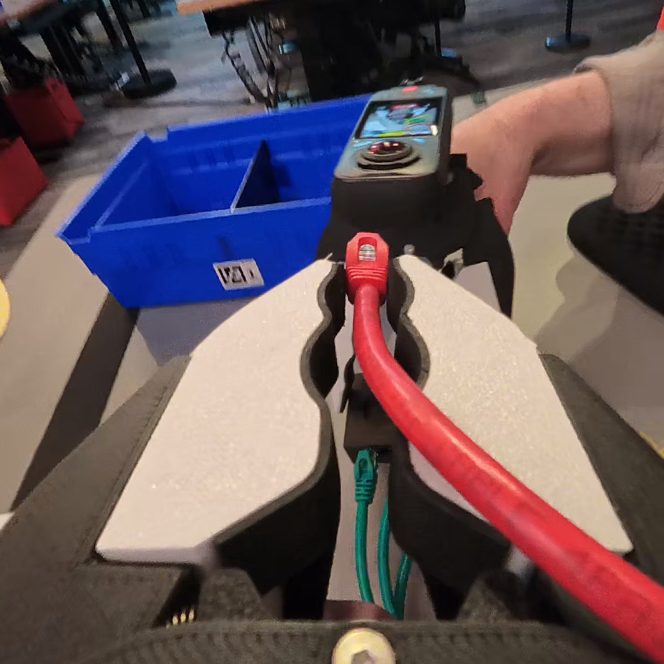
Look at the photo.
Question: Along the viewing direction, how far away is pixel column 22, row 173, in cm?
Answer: about 256.0 cm

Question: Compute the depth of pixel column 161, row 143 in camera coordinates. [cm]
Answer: about 60.2 cm

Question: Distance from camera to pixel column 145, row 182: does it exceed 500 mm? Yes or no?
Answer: yes

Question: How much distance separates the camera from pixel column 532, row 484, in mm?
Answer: about 70 mm

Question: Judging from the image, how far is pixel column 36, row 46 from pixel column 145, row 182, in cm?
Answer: about 542.8 cm

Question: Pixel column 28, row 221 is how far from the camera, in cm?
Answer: about 248.3 cm

